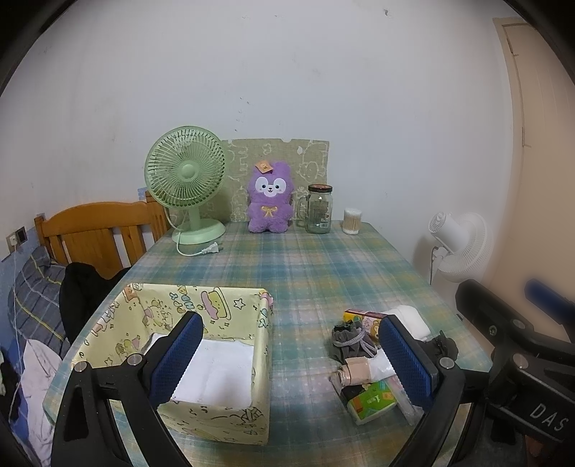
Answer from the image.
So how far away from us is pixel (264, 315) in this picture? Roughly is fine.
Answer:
Roughly 21cm.
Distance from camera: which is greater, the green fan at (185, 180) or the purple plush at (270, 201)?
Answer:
The purple plush, it's more distant.
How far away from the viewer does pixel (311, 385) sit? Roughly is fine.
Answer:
The depth is 23cm.
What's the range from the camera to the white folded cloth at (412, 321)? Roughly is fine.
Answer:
Depth: 29cm.
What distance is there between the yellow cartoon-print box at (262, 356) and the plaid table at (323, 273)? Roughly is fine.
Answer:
About 31cm apart.
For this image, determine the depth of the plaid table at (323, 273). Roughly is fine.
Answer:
It's about 46cm away.
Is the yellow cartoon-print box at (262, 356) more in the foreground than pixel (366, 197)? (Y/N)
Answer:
Y.
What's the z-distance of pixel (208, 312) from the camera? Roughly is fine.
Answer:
Maybe 26cm.
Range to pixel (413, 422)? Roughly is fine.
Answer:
Roughly 17cm from the viewpoint.
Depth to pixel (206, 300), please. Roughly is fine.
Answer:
25cm or so.
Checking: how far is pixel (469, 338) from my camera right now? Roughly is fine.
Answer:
It's about 27cm away.
